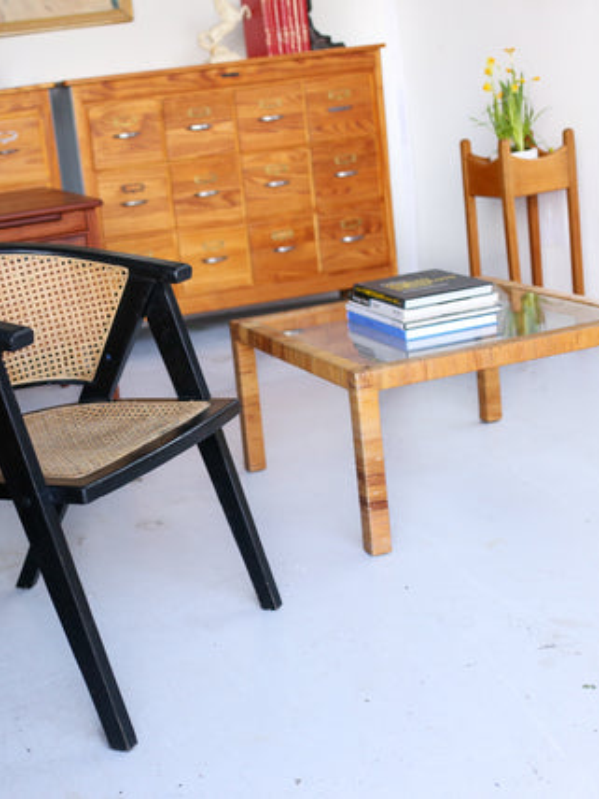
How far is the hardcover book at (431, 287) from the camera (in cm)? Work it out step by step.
Endpoints: (356, 300), (476, 277)
Real span ≈ 27.5 cm
Span in the image = √((476 − 356)² + (300 − 277)²) = 122 px
Focal length ≈ 1150 px
Depth = focal length × real span / span in the image = 1150 × 27.5 / 122 = 259.2 cm
